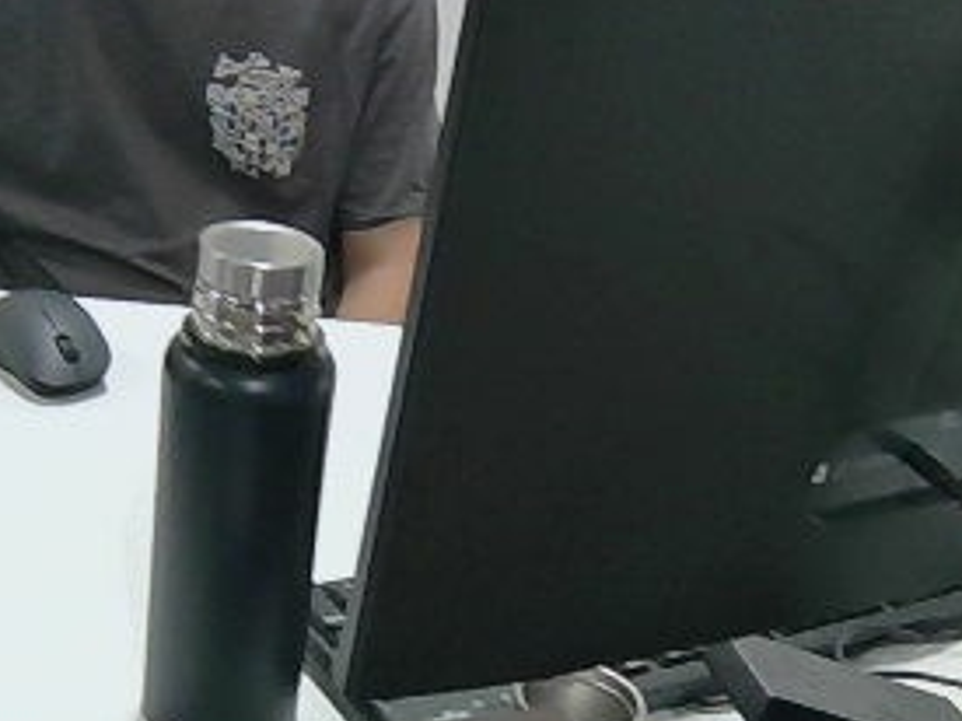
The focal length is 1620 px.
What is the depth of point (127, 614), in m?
0.791
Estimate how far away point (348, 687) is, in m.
0.538
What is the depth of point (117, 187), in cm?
130.7
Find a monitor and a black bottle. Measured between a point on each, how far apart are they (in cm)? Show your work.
Monitor: pixel (865, 1), depth ~ 46.8 cm
Black bottle: pixel (246, 365), depth ~ 63.2 cm
Offset in the image plane ~ 22.2 cm
Depth offset = 63.2 - 46.8 = 16.4 cm
Distance = sqrt(offset in the image plane**2 + depth offset**2) = sqrt(22.2**2 + 16.4**2) = 27.6 cm
